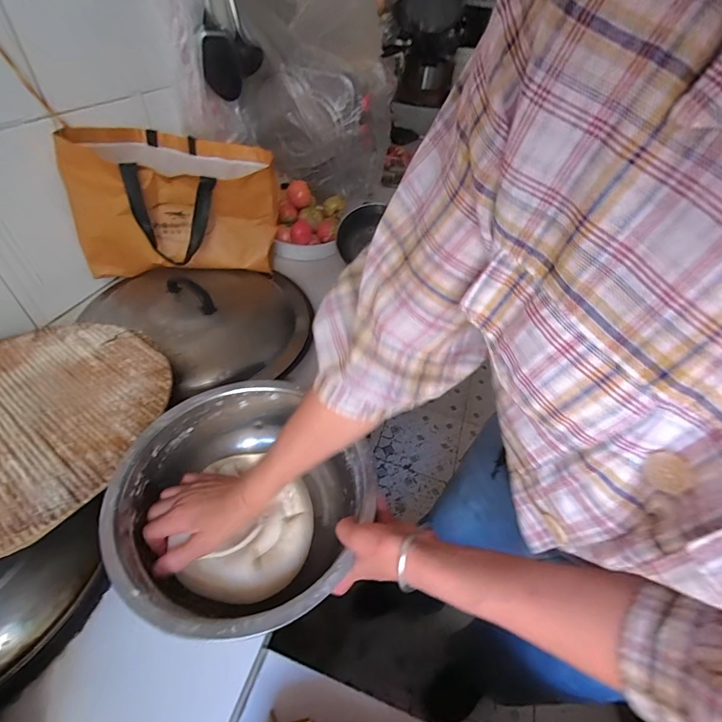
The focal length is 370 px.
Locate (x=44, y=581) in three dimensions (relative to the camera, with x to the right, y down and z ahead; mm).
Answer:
(-340, 236, 399)

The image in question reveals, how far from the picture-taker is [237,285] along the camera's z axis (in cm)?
75.0

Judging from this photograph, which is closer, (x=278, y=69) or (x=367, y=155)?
(x=278, y=69)

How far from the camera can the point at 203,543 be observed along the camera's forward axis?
38.2cm

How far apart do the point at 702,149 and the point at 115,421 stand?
22.24 inches

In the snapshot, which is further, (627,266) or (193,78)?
(193,78)

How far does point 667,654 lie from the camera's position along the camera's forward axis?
0.707ft

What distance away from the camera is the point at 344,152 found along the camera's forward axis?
97.9 cm

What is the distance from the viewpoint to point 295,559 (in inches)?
16.10

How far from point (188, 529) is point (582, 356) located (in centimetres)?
39.7

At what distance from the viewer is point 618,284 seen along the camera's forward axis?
0.163m

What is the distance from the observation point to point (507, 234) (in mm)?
191

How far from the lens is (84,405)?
0.484 metres

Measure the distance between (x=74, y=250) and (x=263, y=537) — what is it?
616 mm

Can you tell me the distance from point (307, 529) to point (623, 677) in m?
0.298

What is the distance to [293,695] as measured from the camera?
0.407m

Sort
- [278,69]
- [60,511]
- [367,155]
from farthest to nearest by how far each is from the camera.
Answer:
[367,155] → [278,69] → [60,511]

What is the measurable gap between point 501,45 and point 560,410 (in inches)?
6.75

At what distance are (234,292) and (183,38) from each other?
505 millimetres

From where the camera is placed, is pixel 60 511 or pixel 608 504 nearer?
pixel 608 504

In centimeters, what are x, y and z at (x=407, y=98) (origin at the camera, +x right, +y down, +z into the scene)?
(27.0, -152.4, 216.2)

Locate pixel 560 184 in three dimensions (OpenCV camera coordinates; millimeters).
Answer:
(90, -80, 168)

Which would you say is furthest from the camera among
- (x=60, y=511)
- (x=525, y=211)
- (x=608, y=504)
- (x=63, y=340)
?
(x=63, y=340)
